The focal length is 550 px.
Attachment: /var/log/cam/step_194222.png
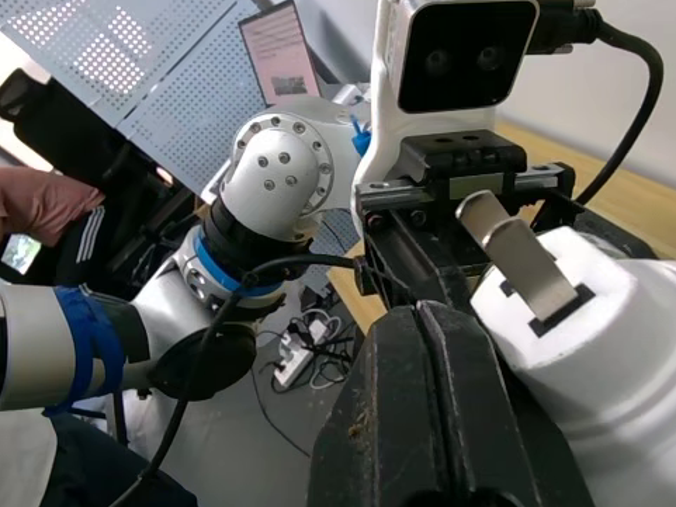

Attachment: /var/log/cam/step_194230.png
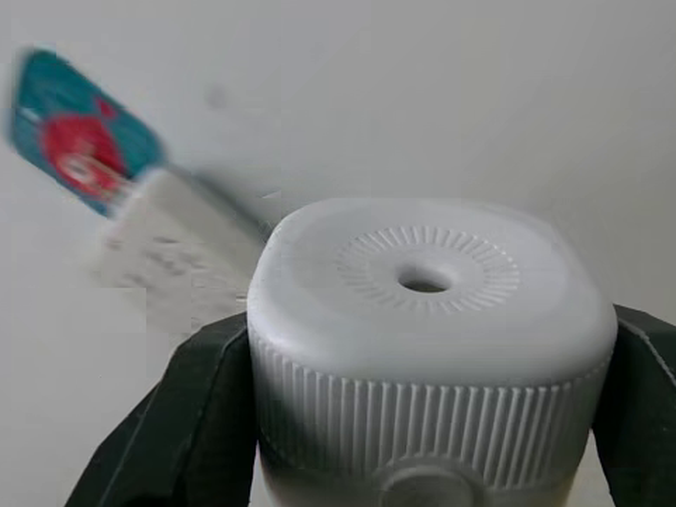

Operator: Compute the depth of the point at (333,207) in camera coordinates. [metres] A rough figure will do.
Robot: Approximately 0.11m.
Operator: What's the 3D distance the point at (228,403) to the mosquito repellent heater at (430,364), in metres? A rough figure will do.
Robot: Approximately 0.03m.
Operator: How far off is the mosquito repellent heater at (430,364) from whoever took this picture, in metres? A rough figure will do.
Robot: Approximately 0.07m.
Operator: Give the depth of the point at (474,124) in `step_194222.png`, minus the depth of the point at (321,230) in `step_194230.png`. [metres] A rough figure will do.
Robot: 0.10m.
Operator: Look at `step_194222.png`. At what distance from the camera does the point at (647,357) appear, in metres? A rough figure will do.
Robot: Approximately 0.07m.
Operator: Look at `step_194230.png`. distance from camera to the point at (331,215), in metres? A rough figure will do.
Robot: Approximately 0.10m.
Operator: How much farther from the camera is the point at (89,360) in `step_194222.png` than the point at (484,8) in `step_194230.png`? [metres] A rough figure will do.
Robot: 0.13m.
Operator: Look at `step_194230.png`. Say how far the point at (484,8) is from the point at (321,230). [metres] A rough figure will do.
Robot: Approximately 0.12m.
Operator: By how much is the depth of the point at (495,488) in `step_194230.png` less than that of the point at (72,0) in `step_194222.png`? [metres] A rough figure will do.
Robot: 1.18m.
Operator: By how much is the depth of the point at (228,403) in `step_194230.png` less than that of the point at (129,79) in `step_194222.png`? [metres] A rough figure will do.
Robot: 1.29m.
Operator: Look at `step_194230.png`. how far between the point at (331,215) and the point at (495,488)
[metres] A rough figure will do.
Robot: Approximately 0.05m.
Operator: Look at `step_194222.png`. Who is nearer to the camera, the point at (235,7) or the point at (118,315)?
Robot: The point at (118,315).
